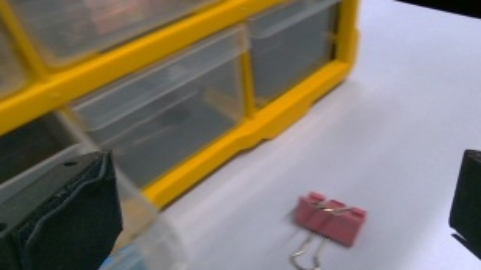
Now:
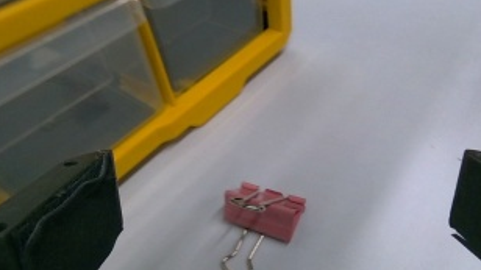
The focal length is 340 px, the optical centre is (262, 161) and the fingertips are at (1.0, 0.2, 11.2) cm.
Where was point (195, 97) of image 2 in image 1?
[271, 113]
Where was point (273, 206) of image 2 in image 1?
[341, 214]
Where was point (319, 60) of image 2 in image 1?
[378, 91]
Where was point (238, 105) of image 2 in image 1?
[304, 124]
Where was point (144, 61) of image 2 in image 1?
[236, 79]
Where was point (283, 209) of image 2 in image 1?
[350, 217]
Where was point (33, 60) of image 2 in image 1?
[170, 73]
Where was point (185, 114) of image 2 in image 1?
[262, 127]
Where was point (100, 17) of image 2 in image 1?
[217, 43]
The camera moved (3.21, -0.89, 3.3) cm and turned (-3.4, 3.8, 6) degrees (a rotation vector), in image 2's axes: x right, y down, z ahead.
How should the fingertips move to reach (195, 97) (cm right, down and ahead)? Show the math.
Same point in image 1: (271, 113)
Lens distortion: small
With the camera's turn undone = (271, 113) rotated by (3.4, -3.8, -6) degrees = (242, 93)
Parallax in x = 242 - 195 = 47 px
Pixels from centre = 242 - 262 = -20 px
Depth = (focal length * move right - pixels from centre * move ahead) / parallax = (340 * 3.21 - (-20) * 3.3) / 47 = (1091.4 - (-66)) / 47 = 1157.4 / 47 = 24.6 cm
Right of the camera = (x - centre x) * depth / focal length = (195 - 262) * 24.6 / 340 = -4.8 cm
Down from the camera = (y - centre y) * depth / focal length = (97 - 161) * 24.6 / 340 = -4.6 cm
Offset = (right, down, depth) - fingertips = (-4.8, -4.6, 24.6) - (1.0, 0.2, 11.2) = (-5.8, -4.8, 13.4) cm
Would closing now pinch that exact spot? no
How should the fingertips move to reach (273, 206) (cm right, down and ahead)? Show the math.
Same point in image 1: (341, 214)
Lens distortion: small
With the camera's turn undone = (341, 214) rotated by (3.4, -3.8, -6) degrees = (321, 186)
Parallax in x = 321 - 273 = 48 px
Pixels from centre = 321 - 262 = 59 px
Depth = (focal length * move right - pixels from centre * move ahead) / parallax = (340 * 3.21 - 59 * 3.3) / 48 = (1091.4 - 194.7) / 48 = 896.7 / 48 = 18.7 cm
Right of the camera = (x - centre x) * depth / focal length = (273 - 262) * 18.7 / 340 = 0.6 cm
Down from the camera = (y - centre y) * depth / focal length = (206 - 161) * 18.7 / 340 = 2.5 cm
Offset = (right, down, depth) - fingertips = (0.6, 2.5, 18.7) - (1.0, 0.2, 11.2) = (-0.4, 2.3, 7.5) cm
Would closing now pinch that exact spot? no
